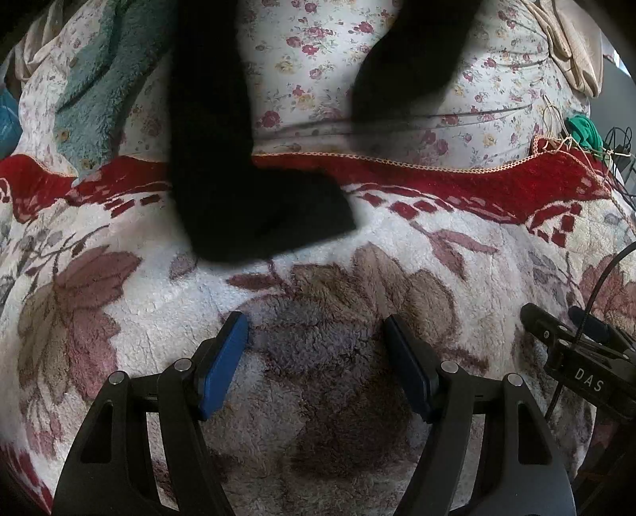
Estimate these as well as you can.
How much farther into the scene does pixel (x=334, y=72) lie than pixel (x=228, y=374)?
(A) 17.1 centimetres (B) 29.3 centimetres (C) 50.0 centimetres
A
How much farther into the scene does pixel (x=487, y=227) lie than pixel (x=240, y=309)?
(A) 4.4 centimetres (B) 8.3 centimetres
B
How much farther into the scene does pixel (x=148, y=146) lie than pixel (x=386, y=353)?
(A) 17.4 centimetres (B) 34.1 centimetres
A
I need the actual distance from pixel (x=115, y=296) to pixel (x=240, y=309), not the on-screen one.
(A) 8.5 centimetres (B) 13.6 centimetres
A
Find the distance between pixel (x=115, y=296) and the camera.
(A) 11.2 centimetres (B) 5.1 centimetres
A
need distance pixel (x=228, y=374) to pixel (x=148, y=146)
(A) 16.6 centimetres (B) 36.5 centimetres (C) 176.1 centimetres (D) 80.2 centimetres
B
